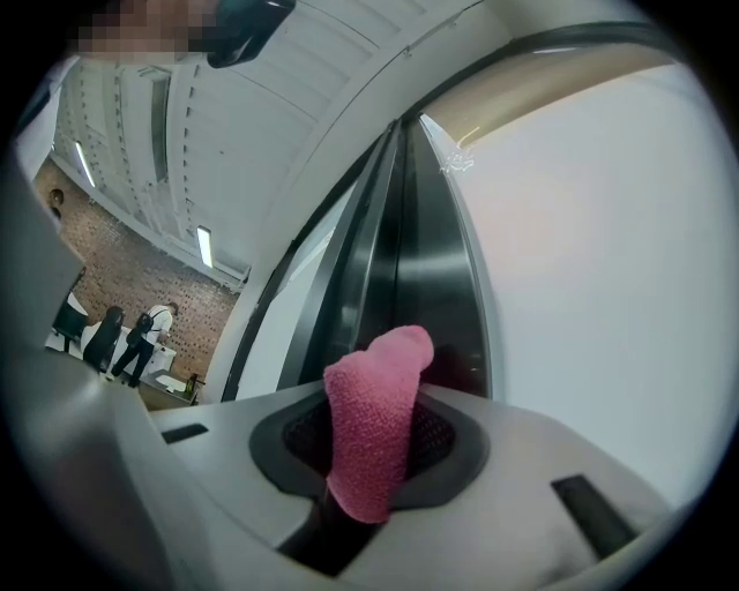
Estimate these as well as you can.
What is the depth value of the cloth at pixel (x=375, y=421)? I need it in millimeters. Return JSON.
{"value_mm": 68}
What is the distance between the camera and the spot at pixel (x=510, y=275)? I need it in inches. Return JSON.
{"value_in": 3.9}
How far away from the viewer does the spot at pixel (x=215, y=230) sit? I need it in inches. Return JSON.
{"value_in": 82.0}
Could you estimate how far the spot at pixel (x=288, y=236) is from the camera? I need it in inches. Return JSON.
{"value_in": 74.4}
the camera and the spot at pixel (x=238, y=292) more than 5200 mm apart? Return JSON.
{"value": false}
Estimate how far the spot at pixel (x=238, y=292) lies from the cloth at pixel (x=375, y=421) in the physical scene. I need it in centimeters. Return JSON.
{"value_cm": 401.2}
